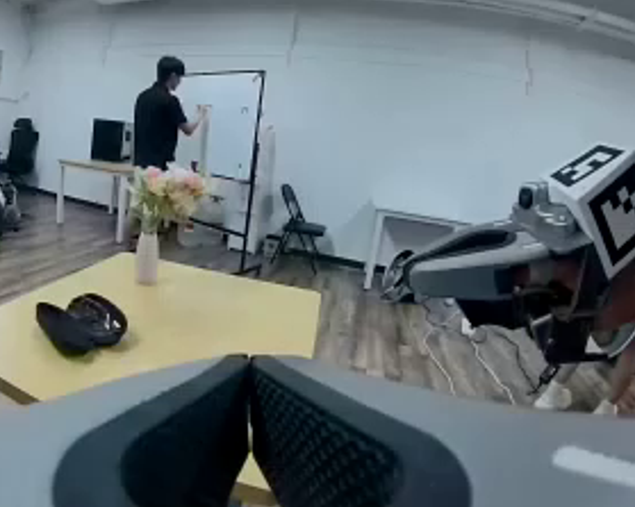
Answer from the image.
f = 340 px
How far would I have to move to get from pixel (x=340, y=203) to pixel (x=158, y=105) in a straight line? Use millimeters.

2090 mm

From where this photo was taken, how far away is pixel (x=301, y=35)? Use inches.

129.0 in

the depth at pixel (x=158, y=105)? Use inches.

86.1 in

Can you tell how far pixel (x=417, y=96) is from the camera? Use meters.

3.292 m

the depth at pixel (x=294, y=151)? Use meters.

3.563 m

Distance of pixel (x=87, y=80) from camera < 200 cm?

no

